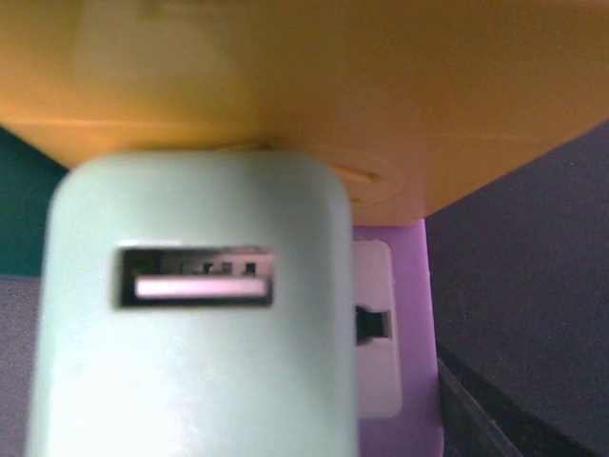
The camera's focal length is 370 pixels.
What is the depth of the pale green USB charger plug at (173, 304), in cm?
4.4
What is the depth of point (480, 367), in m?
0.10
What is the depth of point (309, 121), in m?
0.04
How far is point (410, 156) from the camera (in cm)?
5.4
